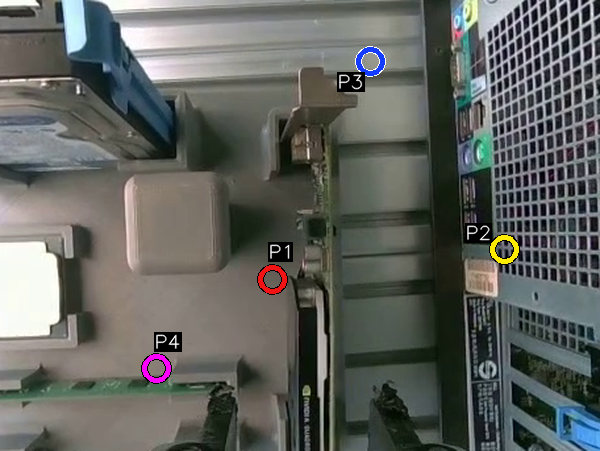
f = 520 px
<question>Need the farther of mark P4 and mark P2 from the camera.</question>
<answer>mark P4</answer>
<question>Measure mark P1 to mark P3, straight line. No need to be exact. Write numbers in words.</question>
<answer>thirteen centimetres</answer>
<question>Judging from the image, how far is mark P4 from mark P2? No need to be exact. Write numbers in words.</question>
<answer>nineteen centimetres</answer>
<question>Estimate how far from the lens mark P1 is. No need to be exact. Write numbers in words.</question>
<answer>twenty-nine centimetres</answer>
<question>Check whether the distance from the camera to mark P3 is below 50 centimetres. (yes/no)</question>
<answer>yes</answer>
